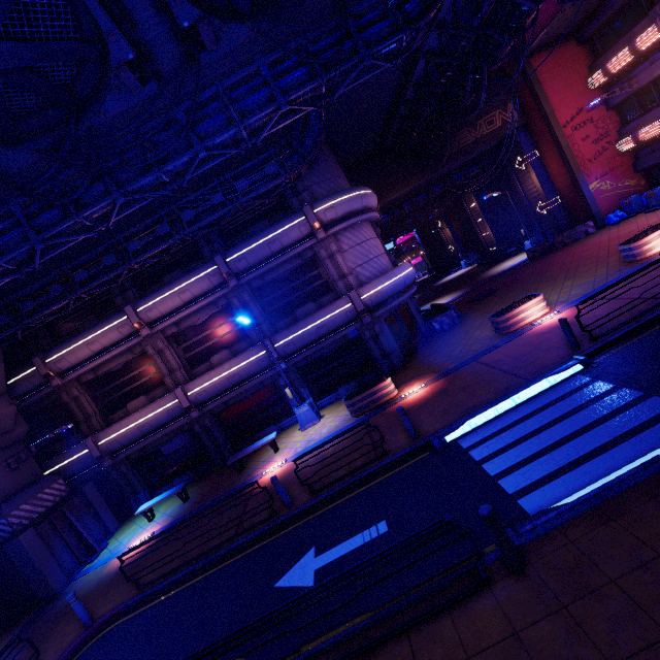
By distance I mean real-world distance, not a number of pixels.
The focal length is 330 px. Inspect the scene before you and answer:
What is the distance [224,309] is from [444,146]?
787 inches

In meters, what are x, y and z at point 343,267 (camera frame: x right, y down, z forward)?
(0.71, -3.17, 16.78)

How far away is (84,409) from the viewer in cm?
1709

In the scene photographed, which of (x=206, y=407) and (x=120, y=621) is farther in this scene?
(x=206, y=407)

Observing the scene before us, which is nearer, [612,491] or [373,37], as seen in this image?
[612,491]

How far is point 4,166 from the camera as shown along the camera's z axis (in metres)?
7.94

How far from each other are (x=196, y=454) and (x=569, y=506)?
671 inches

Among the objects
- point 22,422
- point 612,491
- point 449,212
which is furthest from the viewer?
point 449,212

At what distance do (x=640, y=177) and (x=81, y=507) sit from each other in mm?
39040

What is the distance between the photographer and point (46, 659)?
9180 mm

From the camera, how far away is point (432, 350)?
56.6 ft

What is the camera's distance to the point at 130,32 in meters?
6.87

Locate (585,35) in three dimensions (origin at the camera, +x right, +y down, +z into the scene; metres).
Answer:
(16.68, -19.24, 21.56)

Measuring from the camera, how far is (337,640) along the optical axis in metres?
5.00

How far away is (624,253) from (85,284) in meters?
22.8

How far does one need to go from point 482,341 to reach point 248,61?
44.7 feet

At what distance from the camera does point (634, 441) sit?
621 centimetres

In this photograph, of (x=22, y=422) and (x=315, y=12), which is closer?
(x=315, y=12)

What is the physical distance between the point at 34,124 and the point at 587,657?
541 inches

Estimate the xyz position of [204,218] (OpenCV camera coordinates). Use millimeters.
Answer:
(-5135, -4585, 13523)

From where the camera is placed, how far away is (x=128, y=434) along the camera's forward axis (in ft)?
53.5

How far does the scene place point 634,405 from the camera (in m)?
7.02

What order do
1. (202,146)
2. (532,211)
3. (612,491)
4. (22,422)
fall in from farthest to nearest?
(532,211), (22,422), (202,146), (612,491)
